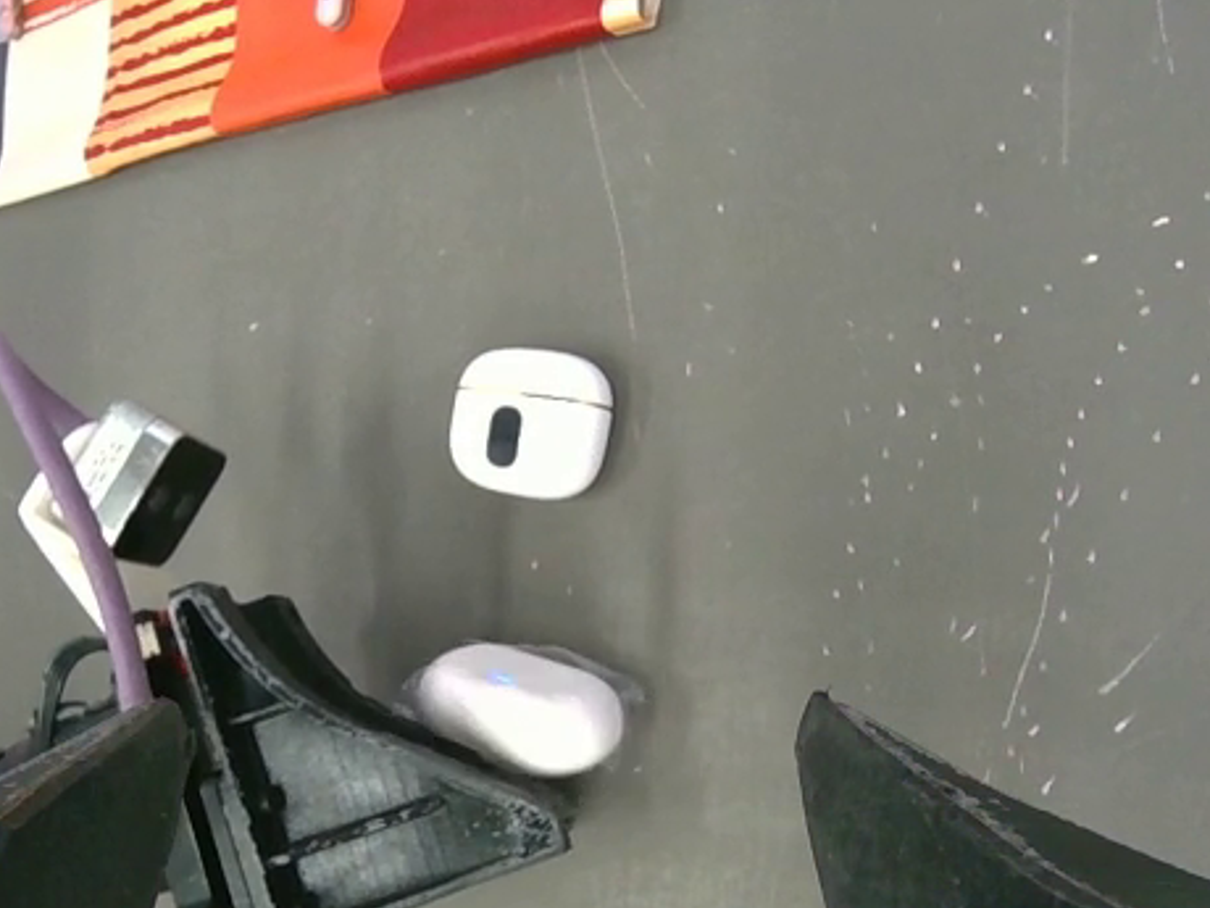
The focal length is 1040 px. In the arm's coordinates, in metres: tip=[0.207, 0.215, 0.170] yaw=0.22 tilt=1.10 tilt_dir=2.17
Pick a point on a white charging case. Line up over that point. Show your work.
White charging case: at (532, 409)
Where the gripper would land: (840, 709)
Offset right in the picture ≈ -0.082 m
Offset up in the picture ≈ 0.089 m
Picture right, in the arm's axes = (cos(yaw), sin(yaw)) = (cos(0.22), sin(0.22)) = (0.976, 0.218)
Picture up, in the arm's axes = (-sin(yaw), cos(yaw)) = (-0.218, 0.976)
Move = offset right × picture right + offset up × picture up = -0.082 × (0.976, 0.218) + 0.089 × (-0.218, 0.976) = (-0.099, 0.069) m
Goal = tip + move = (0.207, 0.215) + (-0.099, 0.069) = (0.108, 0.284) m
Length of the move = √((-0.099)² + 0.069²) = 0.121 m
Lined up already (within 0.02 m)? 0.121 ≥ 0.02, so no
